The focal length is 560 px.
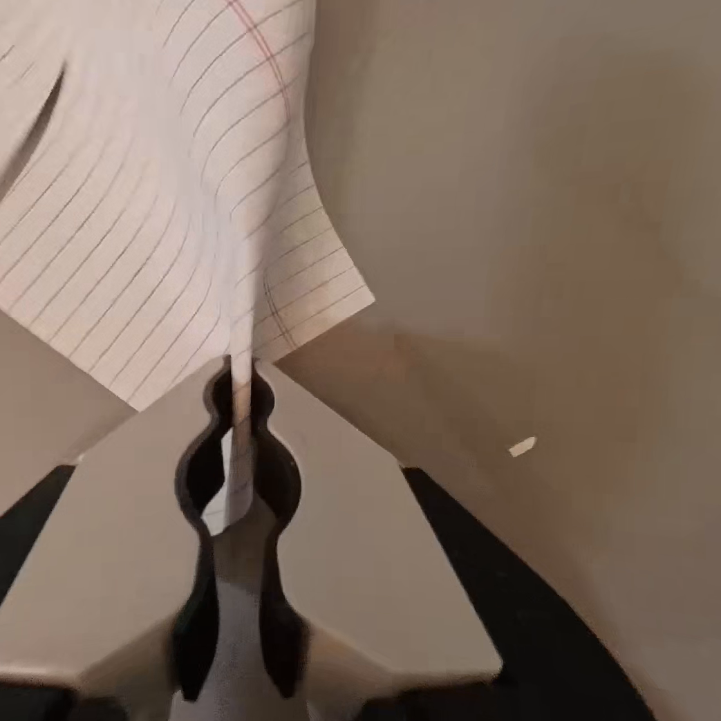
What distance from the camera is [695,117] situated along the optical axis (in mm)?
218

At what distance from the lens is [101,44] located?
0.471 ft

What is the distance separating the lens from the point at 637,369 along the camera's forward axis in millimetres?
200

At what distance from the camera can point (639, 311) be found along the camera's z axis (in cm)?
20.2

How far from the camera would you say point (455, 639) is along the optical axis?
2.70 inches

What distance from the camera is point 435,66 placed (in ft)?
0.609

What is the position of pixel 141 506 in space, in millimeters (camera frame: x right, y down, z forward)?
(-35, 23, 80)

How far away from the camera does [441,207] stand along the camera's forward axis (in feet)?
0.595

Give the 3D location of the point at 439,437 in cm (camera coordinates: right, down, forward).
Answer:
(2.1, 2.4, 17.3)

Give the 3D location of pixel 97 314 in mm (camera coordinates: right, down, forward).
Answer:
(-72, -12, 140)

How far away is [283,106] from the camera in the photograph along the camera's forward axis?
134mm

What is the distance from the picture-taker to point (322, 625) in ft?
0.218
